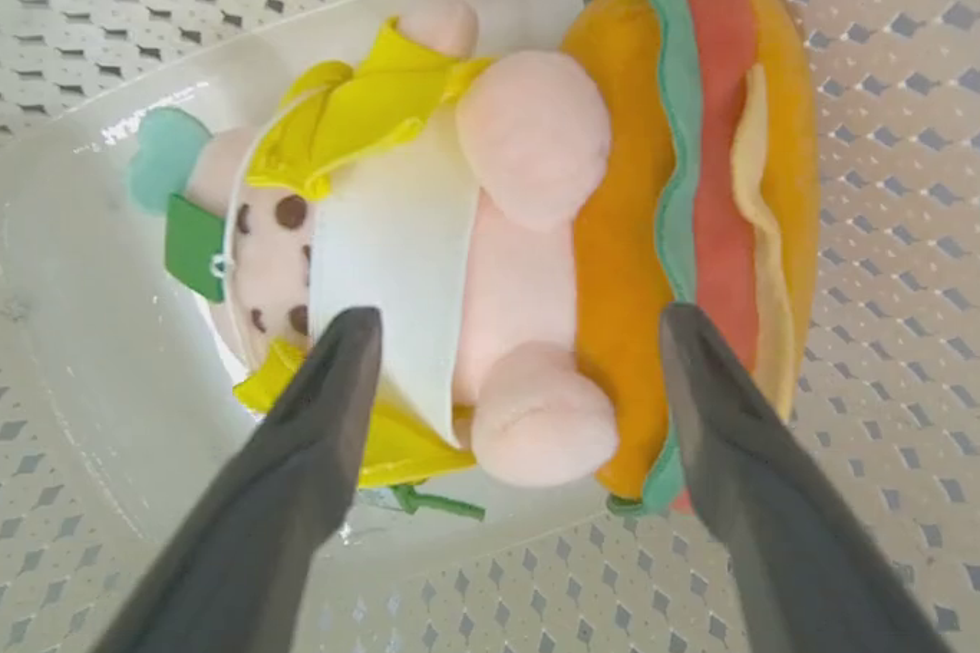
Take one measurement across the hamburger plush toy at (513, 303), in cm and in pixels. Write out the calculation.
Actual size ≈ 12.3 cm
Edge pixels: (437, 5), (559, 482)
Size in the image = sqrt((559 - 437)^2 + (482 - 5)^2) = 492 px
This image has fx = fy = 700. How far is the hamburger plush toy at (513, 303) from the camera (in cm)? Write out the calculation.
Distance = focal length * actual size / size in the image = 700 * 12.3 / 492 = 17.5 cm
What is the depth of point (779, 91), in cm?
16.5
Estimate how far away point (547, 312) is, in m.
0.167
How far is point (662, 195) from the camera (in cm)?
15.9
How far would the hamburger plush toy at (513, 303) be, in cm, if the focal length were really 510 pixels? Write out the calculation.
Distance = focal length * actual size / size in the image = 510 * 12.3 / 492 = 12.8 cm
